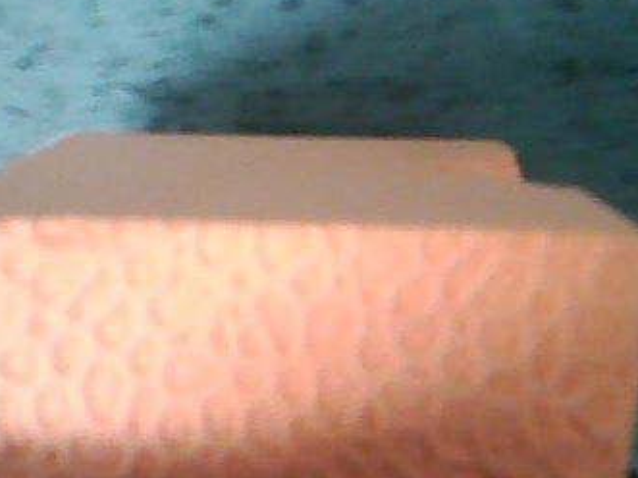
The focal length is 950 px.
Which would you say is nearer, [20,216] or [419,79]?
[20,216]

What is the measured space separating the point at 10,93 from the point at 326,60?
5.0 cm

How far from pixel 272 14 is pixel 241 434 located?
0.273 ft

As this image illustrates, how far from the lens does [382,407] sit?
2.83 inches

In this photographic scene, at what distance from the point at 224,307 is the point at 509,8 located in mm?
83

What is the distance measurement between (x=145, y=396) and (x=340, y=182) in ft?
0.094

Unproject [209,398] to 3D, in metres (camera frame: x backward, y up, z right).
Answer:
(-0.072, -0.012, -0.008)

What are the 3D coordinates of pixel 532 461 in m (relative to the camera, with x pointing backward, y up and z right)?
(-0.073, -0.017, 0.016)

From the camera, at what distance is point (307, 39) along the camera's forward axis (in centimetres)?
14.0

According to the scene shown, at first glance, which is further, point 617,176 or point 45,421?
point 617,176

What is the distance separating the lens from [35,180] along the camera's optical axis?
8.5 cm

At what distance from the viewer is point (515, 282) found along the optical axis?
0.071 meters

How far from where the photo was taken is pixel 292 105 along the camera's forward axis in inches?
5.60

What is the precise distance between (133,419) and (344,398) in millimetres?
16

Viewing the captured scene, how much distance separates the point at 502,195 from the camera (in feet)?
0.276

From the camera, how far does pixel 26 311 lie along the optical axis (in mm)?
71

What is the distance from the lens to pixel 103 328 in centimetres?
7.1

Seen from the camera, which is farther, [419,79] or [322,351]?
[419,79]

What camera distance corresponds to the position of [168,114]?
0.473 feet

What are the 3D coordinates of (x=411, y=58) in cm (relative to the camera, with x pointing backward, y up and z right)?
(-13.9, 2.6, 1.4)
